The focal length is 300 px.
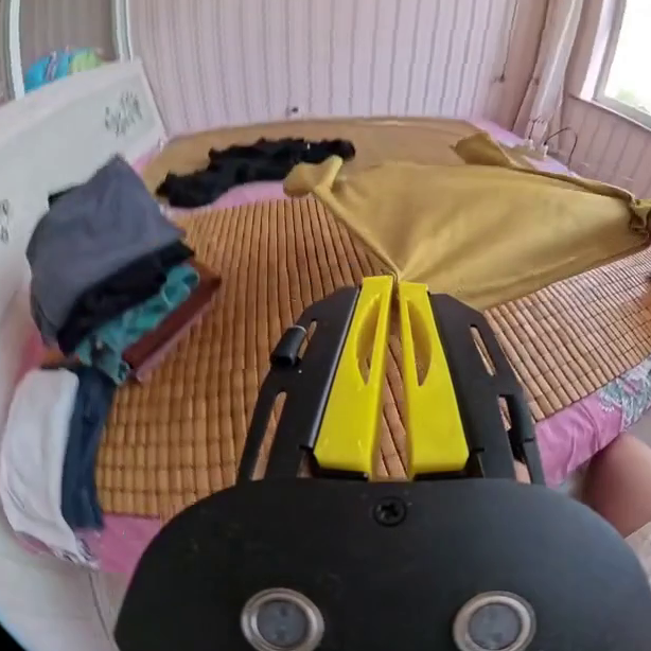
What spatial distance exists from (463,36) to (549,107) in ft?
3.113

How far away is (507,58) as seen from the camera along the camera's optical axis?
56.34 inches

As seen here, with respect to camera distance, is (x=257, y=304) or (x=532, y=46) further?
(x=532, y=46)

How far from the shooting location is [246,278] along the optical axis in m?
0.803

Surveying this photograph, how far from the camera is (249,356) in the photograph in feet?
2.124

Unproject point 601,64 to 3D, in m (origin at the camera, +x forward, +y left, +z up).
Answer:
(0.986, -2.020, 1.991)

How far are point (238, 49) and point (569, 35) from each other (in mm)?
2500

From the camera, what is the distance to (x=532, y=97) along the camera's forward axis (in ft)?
5.159

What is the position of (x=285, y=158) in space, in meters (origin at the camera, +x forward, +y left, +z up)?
(1.205, 0.208, 0.725)

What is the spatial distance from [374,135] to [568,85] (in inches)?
70.57

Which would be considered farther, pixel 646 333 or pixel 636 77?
pixel 636 77

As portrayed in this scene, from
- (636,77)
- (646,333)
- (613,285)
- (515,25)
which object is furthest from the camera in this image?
(515,25)

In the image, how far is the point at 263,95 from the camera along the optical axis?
1.681m

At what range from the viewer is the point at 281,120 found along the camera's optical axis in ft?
5.981

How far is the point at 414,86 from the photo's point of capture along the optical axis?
167.1 cm

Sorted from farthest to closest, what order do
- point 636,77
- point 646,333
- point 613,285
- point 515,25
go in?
point 515,25 → point 636,77 → point 613,285 → point 646,333

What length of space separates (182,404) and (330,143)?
1.294m

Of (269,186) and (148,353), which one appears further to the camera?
(269,186)

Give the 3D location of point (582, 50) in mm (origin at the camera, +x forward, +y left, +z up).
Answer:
(1001, -1837, 2075)

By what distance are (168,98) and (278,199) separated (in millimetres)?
1542

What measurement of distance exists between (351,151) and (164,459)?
1441mm

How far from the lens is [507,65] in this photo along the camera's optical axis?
4.845 feet

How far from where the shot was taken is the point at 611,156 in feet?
4.035
